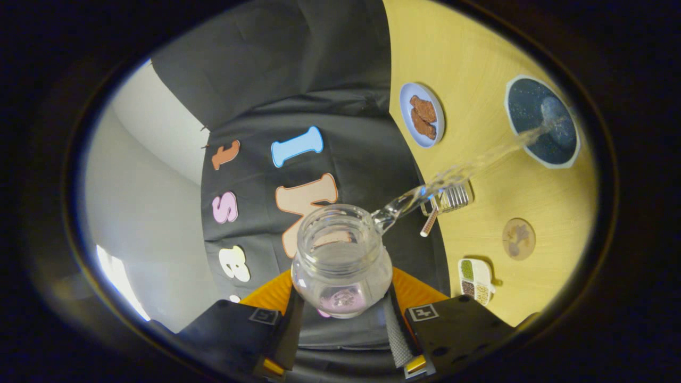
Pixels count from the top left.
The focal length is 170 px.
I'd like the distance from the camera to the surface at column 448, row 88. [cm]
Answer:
22.3cm from the camera.
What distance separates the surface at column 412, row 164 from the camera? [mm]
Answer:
Approximately 691mm.
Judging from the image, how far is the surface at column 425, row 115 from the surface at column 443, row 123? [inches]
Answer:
It's about 2.8in.
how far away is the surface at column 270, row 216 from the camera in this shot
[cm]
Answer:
It's 80.5cm away.
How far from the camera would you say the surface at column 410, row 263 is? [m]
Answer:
It's 0.617m away.
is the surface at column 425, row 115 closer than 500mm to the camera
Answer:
Yes
